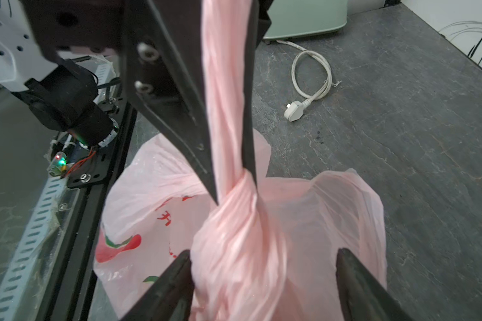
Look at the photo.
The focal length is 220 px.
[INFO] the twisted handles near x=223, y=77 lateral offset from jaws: Left: 1.4 centimeters.
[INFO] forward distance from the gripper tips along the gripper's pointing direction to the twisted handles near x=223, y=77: 0.6 centimeters.
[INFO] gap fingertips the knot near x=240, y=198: 3.9 centimeters.
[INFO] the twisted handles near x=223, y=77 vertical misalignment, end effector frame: Up: 7.2 centimeters.
